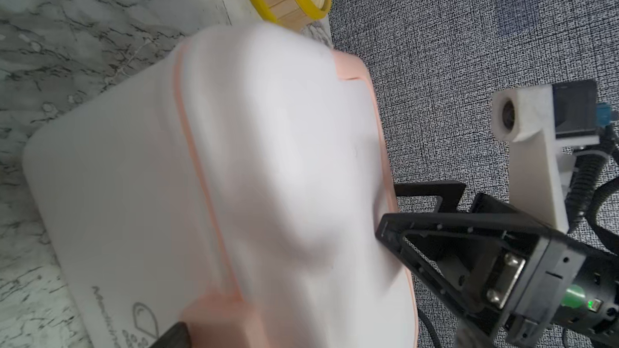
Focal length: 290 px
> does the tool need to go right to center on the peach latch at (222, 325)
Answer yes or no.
No.
